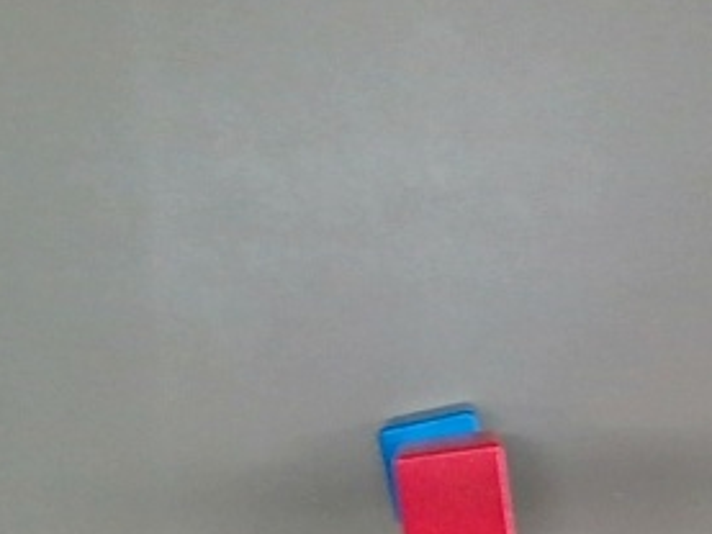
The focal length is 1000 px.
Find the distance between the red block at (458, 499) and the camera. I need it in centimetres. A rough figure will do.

The estimated depth of the red block at (458, 499) from the camera is 43 cm.

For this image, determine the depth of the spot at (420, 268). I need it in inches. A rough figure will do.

The spot at (420, 268) lies at roughly 21 in from the camera.

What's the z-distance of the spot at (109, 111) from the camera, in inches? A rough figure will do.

The estimated depth of the spot at (109, 111) from the camera is 22 in.

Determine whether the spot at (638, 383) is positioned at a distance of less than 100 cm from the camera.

Yep.

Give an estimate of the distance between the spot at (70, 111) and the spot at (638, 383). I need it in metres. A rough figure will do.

In the real scene, the spot at (70, 111) and the spot at (638, 383) are separated by 0.34 m, point to point.

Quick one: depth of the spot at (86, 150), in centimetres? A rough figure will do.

In this image, the depth of the spot at (86, 150) is roughly 56 cm.

